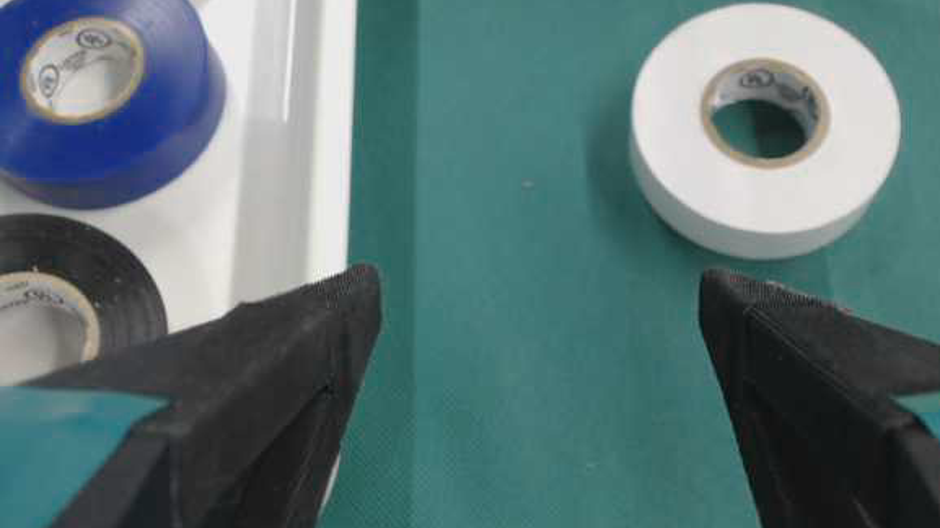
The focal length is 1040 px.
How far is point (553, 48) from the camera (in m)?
0.33
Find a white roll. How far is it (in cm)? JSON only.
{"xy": [743, 206], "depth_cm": 28.4}
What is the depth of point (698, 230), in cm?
29.1
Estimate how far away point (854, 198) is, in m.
0.28
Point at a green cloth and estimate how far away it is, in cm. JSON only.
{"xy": [541, 444], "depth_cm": 27.7}
